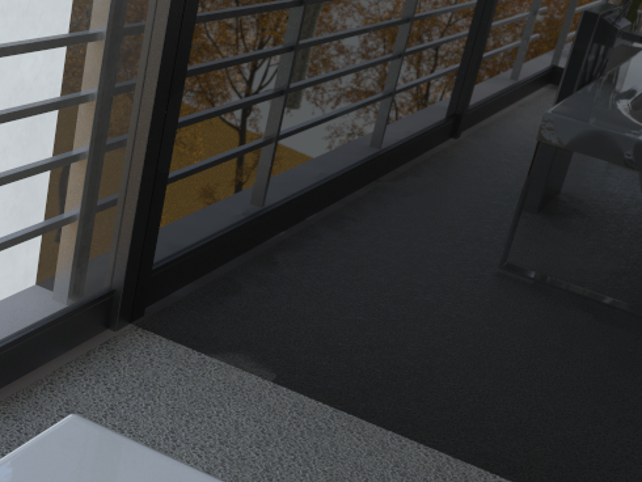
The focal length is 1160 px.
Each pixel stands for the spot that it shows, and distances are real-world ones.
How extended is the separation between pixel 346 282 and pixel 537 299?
40 cm

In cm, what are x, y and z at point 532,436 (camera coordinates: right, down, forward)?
(42, 39, 235)

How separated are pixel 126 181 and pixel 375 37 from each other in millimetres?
3947

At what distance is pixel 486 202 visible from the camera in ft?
7.47

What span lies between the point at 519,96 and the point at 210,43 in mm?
651

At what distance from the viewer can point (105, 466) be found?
120 cm

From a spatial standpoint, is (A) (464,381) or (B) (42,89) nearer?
(A) (464,381)

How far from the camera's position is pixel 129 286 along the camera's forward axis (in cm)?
261

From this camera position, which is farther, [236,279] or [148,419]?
[236,279]

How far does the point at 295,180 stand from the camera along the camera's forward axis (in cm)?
242

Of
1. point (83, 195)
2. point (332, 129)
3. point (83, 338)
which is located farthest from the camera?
point (83, 195)

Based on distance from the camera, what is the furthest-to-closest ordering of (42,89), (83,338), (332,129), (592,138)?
(42,89)
(83,338)
(332,129)
(592,138)

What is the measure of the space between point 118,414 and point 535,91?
39.9 inches

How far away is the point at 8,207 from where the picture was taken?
12.3 feet

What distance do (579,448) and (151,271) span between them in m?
1.00

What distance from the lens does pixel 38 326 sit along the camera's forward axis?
2.34 meters

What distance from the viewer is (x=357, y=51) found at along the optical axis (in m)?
2.31

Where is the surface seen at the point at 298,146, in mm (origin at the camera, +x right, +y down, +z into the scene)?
(-48, -194, 2404)

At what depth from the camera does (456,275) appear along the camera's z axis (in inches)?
92.0

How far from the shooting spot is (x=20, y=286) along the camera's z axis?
151 inches

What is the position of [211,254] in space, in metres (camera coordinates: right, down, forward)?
(-0.24, 0.03, 2.55)

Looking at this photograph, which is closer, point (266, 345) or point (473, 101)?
point (473, 101)

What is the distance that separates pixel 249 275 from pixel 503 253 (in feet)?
1.84
